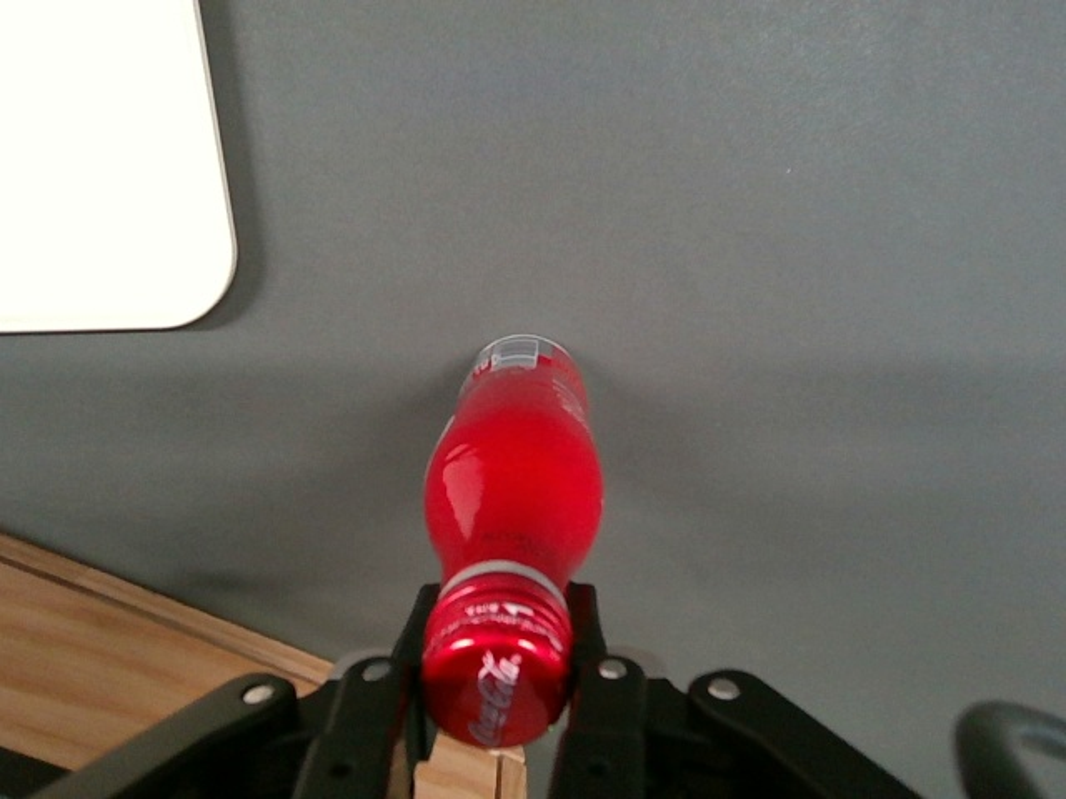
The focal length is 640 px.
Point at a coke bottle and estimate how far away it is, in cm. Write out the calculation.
Pixel: (512, 500)
Edge pixels: (431, 540), (592, 543)
Apparent size = √((592 − 431)² + (543 − 540)²) = 161 px
True size ≈ 4.2 cm
Depth = focal length × true size ÷ apparent size = 640 × 4.2 ÷ 161 = 16.7 cm
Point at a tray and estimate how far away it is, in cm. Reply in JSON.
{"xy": [184, 250], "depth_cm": 25.9}
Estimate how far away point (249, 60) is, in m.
0.243
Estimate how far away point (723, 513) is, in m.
0.302
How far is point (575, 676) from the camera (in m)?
0.112
